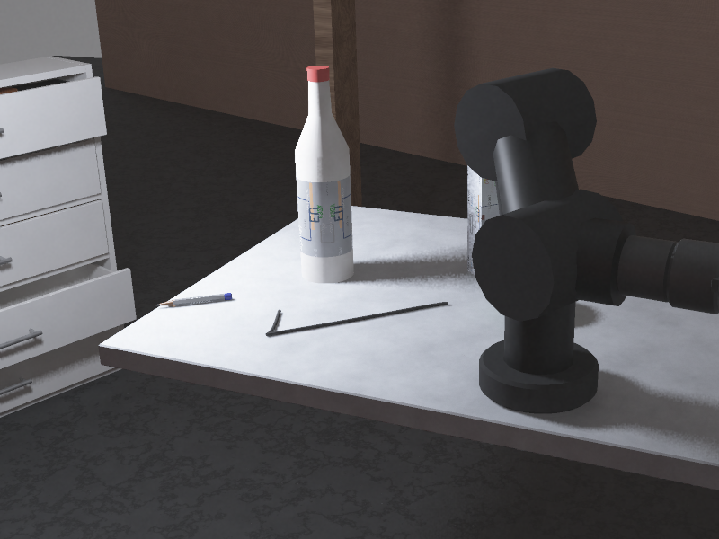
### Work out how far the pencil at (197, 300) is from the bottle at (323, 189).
approximately 23cm

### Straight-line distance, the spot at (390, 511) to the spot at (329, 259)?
approximately 76cm

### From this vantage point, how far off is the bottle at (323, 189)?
approximately 146cm

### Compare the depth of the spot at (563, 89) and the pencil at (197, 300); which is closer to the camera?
the spot at (563, 89)

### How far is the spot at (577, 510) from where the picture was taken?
approximately 205cm

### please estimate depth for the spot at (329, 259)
approximately 150cm

